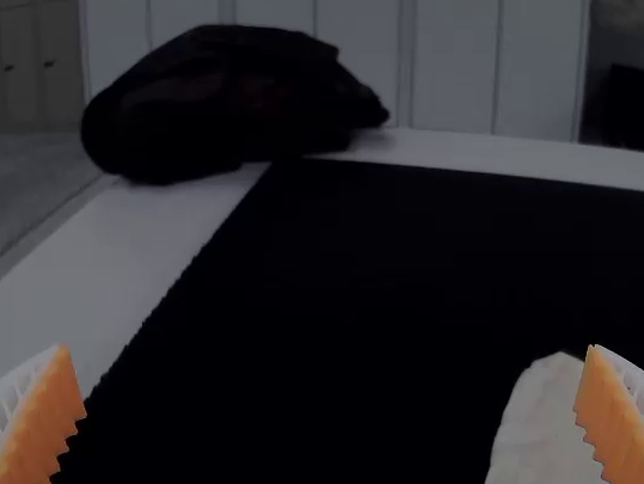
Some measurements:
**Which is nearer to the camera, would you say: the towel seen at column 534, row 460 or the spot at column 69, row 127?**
The towel seen at column 534, row 460.

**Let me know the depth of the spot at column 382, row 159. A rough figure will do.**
1.0 meters.

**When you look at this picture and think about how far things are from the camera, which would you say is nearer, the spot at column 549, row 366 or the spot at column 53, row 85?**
The spot at column 549, row 366.

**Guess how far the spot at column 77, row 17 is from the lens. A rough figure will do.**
3.7 meters.

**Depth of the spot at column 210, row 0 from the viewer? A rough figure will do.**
3.5 meters.

